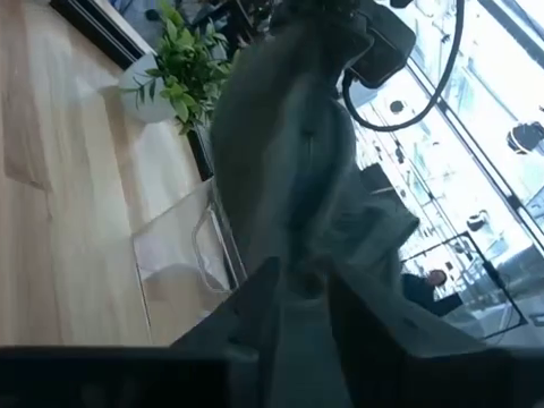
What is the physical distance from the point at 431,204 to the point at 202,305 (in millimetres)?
3683

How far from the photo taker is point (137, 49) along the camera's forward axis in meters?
0.604

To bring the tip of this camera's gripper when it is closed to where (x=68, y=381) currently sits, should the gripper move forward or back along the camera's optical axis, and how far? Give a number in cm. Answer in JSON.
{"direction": "back", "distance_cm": 7.3}

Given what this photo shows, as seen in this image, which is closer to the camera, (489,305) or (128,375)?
(128,375)

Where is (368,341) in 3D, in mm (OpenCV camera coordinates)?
(19, 28, 74)

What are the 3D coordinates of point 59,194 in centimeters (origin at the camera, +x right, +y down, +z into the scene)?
(-17.9, -0.8, 30.7)

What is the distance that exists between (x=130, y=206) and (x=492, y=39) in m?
3.949

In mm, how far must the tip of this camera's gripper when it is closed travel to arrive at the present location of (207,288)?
376

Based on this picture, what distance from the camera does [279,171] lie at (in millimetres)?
174

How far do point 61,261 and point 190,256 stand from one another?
10.3 cm

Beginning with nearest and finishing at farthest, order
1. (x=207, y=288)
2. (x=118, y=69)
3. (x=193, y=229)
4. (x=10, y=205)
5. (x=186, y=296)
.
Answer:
(x=10, y=205) < (x=193, y=229) < (x=186, y=296) < (x=207, y=288) < (x=118, y=69)

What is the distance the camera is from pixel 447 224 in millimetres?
3634

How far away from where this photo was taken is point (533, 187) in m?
3.331

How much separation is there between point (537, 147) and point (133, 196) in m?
3.777

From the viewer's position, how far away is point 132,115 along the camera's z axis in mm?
505

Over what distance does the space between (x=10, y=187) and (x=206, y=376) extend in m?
0.294

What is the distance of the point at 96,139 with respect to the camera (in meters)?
0.401

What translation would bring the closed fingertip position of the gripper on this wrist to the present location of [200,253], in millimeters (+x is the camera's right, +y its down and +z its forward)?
(-74, 25, 219)

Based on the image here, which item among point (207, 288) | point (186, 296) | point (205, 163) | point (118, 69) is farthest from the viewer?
point (205, 163)

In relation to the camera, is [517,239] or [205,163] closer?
[205,163]

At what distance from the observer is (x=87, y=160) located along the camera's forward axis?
0.367 metres

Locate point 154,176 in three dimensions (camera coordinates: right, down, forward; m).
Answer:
(-0.155, -0.037, 0.486)

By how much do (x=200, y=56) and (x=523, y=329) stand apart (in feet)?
13.075

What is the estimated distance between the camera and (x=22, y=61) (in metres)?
0.344

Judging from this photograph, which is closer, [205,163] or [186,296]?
[186,296]

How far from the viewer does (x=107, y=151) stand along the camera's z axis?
0.409 metres

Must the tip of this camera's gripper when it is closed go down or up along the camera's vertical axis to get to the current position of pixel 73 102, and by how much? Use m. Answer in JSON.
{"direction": "up", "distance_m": 0.128}
